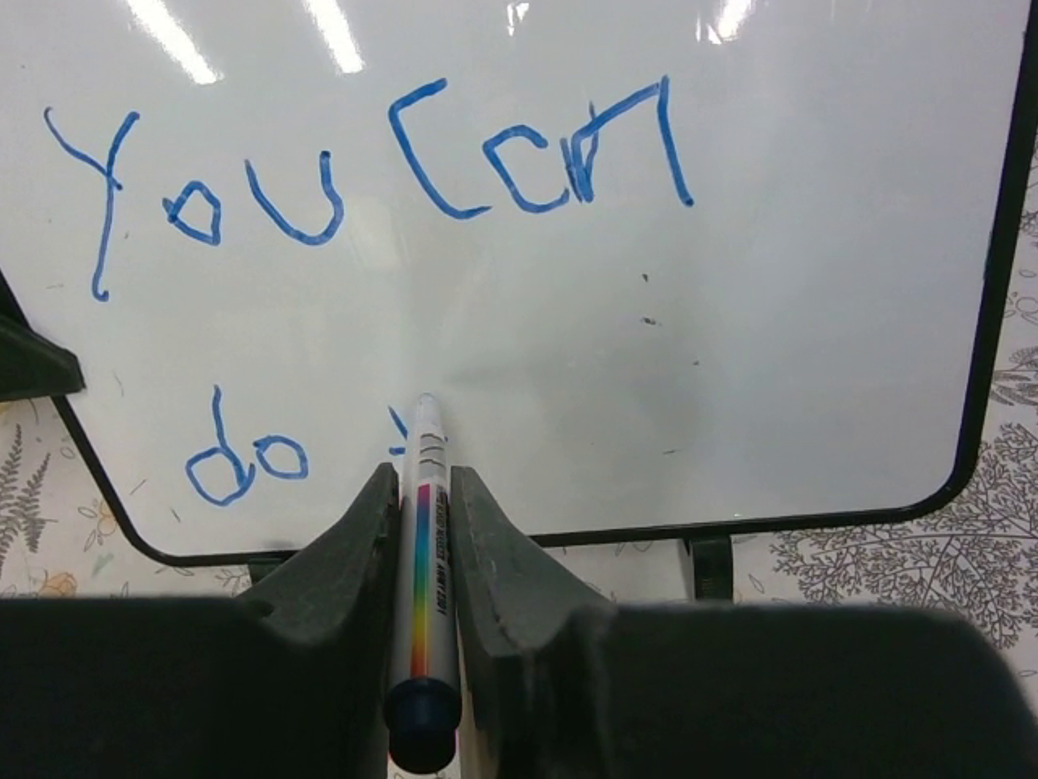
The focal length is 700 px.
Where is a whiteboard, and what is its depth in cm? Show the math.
Pixel: (609, 219)
Edges: (5, 280), (1006, 280)
Apparent size = 1006 − 5 = 1001 px
Actual size ≈ 30.5 cm
Depth = focal length × actual size ÷ apparent size = 700 × 30.5 ÷ 1001 = 21.3 cm
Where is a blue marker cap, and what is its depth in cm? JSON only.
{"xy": [422, 710], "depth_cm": 8.2}
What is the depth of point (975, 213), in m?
0.184
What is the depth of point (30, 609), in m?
0.034
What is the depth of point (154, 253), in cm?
22.1
